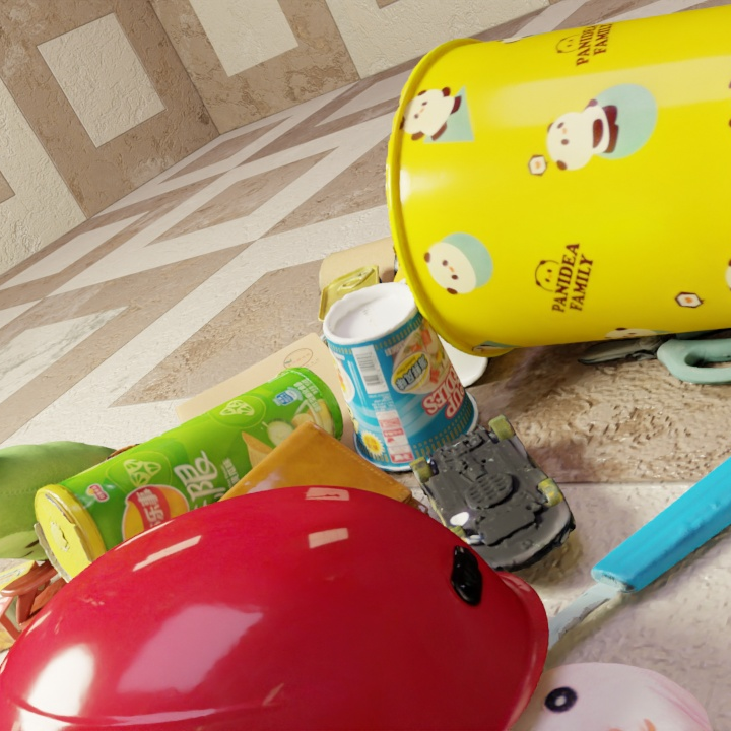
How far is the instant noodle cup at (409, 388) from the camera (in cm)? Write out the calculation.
Opposite edges: (341, 297), (429, 455)
Real size across the line of sight ~ 13.0 cm
Size in pixels = sqrt((429 - 341)**2 + (455 - 297)**2) = 181 px
Focal length ~ 930 px
Distance = focal length * real size / size in pixels = 930 * 13.0 / 181 = 66.8 cm
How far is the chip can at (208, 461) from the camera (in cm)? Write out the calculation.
Opposite edges: (38, 543), (333, 391)
Real size across the line of sight ~ 22.8 cm
Size in pixels = sqrt((333 - 38)**2 + (543 - 391)**2) = 332 px
Distance = focal length * real size / size in pixels = 930 * 22.8 / 332 = 63.9 cm
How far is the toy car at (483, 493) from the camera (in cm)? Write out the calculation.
Opposite edges: (455, 441), (539, 560)
Real size across the line of sight ~ 8.7 cm
Size in pixels = sqrt((539 - 455)**2 + (560 - 441)**2) = 146 px
Distance = focal length * real size / size in pixels = 930 * 8.7 / 146 = 55.4 cm
